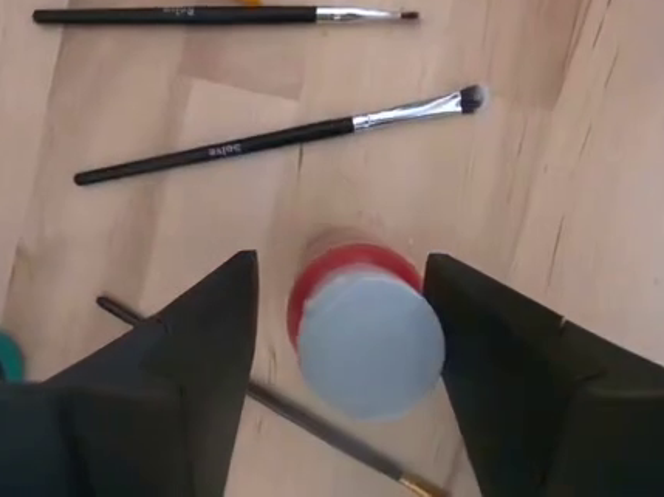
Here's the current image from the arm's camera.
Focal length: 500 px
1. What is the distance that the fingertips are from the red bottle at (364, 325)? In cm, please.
About 2.3 cm from the red bottle at (364, 325).
